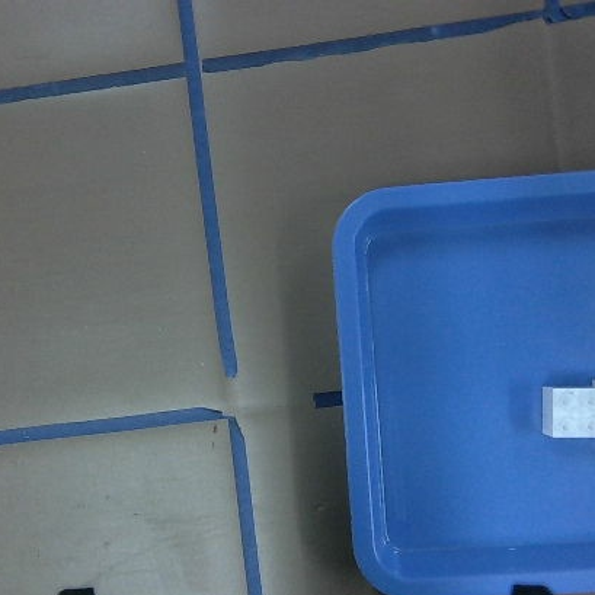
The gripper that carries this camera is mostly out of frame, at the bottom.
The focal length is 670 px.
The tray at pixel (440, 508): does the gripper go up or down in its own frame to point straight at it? down
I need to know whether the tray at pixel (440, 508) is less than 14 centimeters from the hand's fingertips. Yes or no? no
